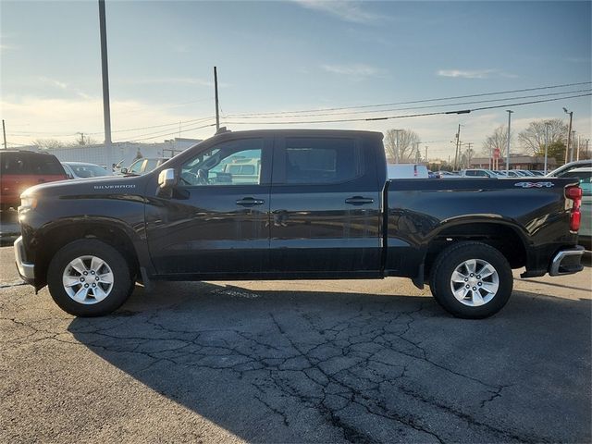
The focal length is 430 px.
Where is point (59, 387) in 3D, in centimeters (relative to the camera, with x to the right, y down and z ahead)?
(-178, 124, 324)

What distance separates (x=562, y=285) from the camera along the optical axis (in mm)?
6395

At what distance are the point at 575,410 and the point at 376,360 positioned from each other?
1.45m

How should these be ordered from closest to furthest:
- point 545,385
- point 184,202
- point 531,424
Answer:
1. point 531,424
2. point 545,385
3. point 184,202

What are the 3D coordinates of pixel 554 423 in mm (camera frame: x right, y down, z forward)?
(1707, 1329, 2840)

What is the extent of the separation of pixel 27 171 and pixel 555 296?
42.4 feet

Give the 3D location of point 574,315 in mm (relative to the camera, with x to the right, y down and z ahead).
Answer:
(3227, 1086, 4977)

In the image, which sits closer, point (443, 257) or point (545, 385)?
point (545, 385)

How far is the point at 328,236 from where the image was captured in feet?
15.4

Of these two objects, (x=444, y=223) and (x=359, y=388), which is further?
(x=444, y=223)

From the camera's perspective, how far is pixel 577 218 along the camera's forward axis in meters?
4.83

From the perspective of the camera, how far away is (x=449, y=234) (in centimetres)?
493

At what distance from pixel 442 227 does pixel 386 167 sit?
90 centimetres

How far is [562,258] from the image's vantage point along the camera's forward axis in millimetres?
4777

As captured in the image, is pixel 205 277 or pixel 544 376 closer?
pixel 544 376

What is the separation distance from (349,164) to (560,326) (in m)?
2.87

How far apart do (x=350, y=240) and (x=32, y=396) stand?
124 inches

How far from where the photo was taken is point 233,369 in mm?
3521

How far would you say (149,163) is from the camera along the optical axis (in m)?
19.0

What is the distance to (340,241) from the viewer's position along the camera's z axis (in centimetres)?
471

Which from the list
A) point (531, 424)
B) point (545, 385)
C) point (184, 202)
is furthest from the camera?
point (184, 202)

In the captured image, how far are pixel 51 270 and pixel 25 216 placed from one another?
2.14ft

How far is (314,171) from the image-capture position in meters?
4.79
